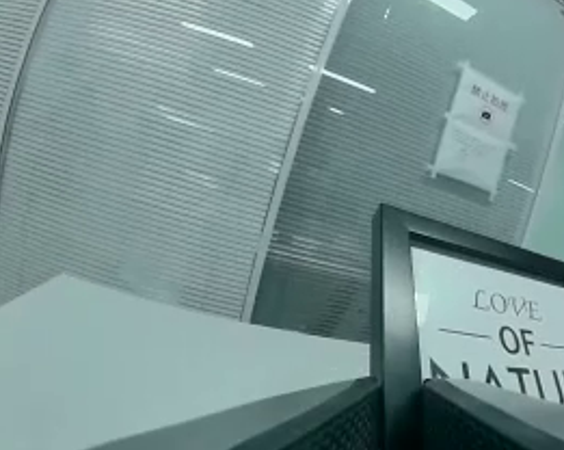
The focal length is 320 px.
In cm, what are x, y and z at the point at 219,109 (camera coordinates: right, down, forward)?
(-23.2, -40.2, 116.4)

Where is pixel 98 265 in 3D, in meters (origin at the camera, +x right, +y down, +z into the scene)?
(-0.703, 0.146, 1.255)

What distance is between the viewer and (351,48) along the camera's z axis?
1.124m

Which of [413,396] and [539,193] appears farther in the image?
[539,193]

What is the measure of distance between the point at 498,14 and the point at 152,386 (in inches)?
67.87

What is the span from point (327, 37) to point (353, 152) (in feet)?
1.447

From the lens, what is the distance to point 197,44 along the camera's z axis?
1130 millimetres

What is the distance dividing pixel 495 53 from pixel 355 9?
0.647 m

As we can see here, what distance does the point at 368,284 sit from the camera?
50.07 inches

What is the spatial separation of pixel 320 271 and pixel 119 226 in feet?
2.506

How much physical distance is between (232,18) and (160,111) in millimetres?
412

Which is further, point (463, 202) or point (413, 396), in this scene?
point (463, 202)

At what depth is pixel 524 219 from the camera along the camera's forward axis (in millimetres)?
1236

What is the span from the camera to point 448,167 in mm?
1191

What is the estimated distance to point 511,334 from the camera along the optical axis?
11.7cm

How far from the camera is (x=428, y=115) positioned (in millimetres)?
1159

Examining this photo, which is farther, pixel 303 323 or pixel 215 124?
pixel 303 323

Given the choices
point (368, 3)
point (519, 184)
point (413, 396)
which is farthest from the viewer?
point (519, 184)

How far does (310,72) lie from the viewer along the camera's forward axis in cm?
113.9

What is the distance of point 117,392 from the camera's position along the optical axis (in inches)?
16.56

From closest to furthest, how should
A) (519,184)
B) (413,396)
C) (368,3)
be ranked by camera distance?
(413,396) < (368,3) < (519,184)

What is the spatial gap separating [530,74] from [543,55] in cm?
14.9

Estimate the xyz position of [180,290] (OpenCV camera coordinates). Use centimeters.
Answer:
(-38.6, 24.3, 126.5)
